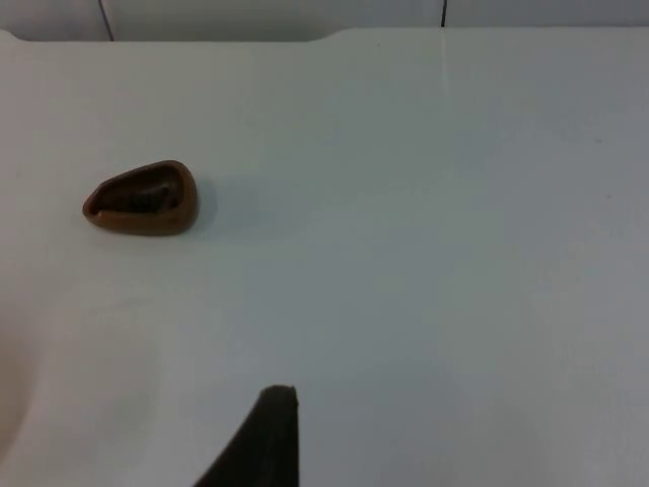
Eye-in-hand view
**Question:** In this picture, how far from the camera is the spot at pixel x=414, y=95? A rough figure will do.
**Answer:** 0.64 m

**Question:** Along the viewing direction, how far away is the spot at pixel x=56, y=417? A rough figure will do.
**Answer:** 0.42 m

**Question:** Distance of the spot at pixel x=624, y=379 from the lens? A rough figure will do.
**Answer:** 0.42 m

**Question:** As seen in the photo, which lies farther from the camera: the spot at pixel x=644, y=89 or the spot at pixel x=537, y=448?
**Answer:** the spot at pixel x=644, y=89

**Question:** Determine whether the spot at pixel x=362, y=61 or the spot at pixel x=221, y=350 is closer to the camera.
**Answer:** the spot at pixel x=221, y=350

